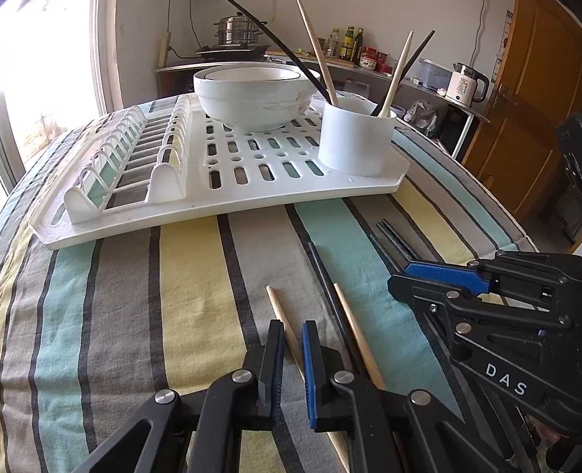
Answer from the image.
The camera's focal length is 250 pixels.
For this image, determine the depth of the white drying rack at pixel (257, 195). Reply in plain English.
The white drying rack at pixel (257, 195) sits about 19.0 centimeters away.
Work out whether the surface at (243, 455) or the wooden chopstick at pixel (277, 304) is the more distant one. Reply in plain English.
The wooden chopstick at pixel (277, 304).
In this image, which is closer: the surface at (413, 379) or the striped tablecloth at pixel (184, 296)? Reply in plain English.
That's the surface at (413, 379).
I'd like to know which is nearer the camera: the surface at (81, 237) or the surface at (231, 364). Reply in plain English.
The surface at (231, 364) sits closer.
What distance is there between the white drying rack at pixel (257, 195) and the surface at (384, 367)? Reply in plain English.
approx 14.8 centimeters
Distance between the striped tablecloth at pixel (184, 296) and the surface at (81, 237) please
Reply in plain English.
~10.2 centimeters
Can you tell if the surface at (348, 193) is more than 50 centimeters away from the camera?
nope
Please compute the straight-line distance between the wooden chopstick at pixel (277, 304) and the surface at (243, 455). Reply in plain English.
That's roughly 8.4 centimeters.
